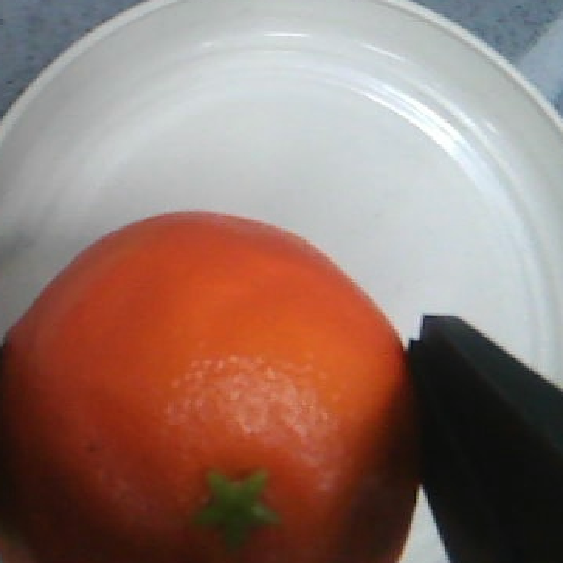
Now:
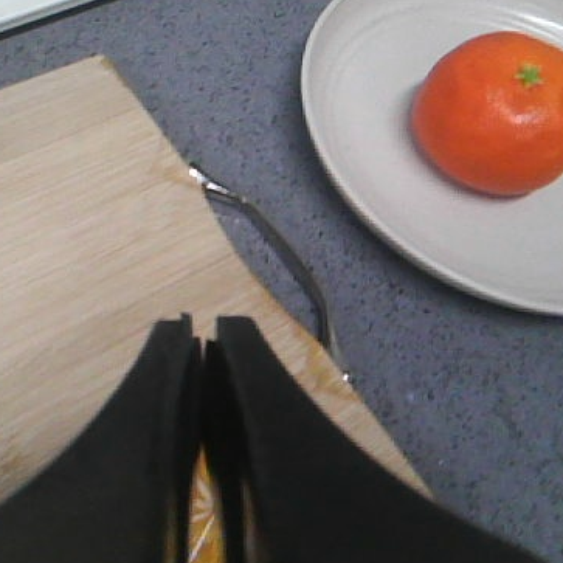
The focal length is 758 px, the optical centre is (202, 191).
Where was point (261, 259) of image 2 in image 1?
out of view
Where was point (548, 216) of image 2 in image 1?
hidden
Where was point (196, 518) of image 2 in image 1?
out of view
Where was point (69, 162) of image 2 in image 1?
out of view
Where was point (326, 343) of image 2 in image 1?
out of view
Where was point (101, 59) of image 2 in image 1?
out of view
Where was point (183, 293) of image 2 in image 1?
out of view
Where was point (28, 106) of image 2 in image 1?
out of view
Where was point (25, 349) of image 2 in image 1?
out of view
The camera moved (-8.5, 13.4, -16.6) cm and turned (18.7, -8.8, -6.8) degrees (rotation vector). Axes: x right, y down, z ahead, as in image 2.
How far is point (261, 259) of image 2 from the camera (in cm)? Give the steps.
Match in image 1: out of view, so can't triangulate
Estimated depth: about 31.1 cm
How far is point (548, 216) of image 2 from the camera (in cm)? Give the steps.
Match in image 1: hidden, so can't triangulate
Estimated depth: about 34.5 cm
